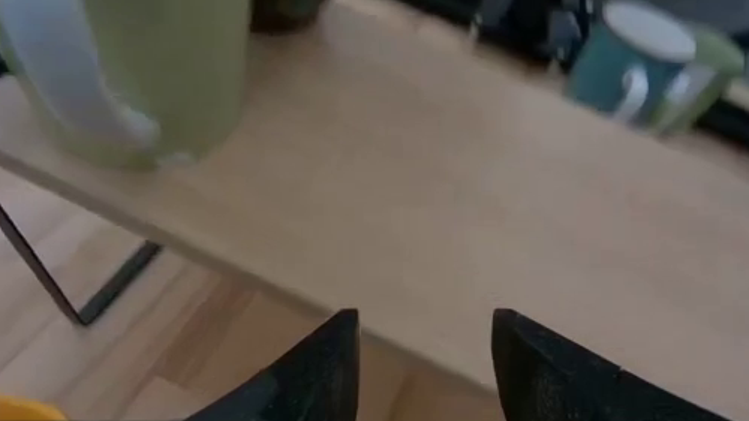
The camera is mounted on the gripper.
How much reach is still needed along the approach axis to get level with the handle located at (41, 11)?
1.2 cm.
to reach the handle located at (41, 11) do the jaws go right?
no
